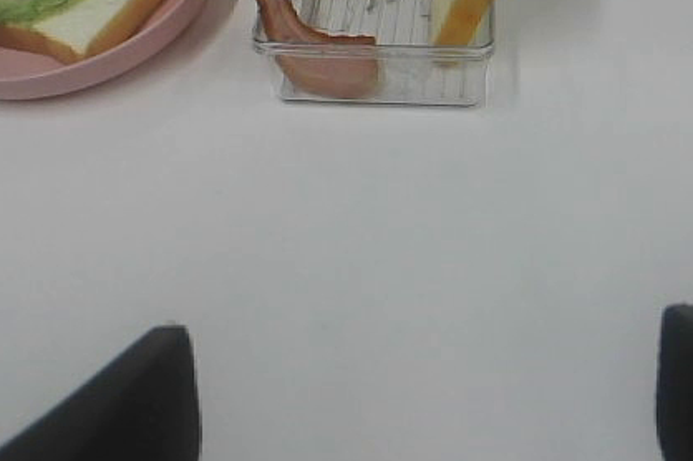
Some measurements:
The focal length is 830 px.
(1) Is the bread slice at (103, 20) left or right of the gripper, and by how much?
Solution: The arm's lateral step to align the jaws with the bread slice at (103, 20) is 177 mm left.
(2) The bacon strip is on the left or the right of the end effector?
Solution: Horizontally, the bacon strip is offset from the gripper to the left.
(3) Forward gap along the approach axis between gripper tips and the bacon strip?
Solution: Only counting the approach direction, the bacon strip is forward of the fingertip plane by 350 mm.
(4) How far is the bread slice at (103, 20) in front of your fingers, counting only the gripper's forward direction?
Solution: Projected onto the approach axis, the distance from the fingertips to the bread slice at (103, 20) comes to 395 mm.
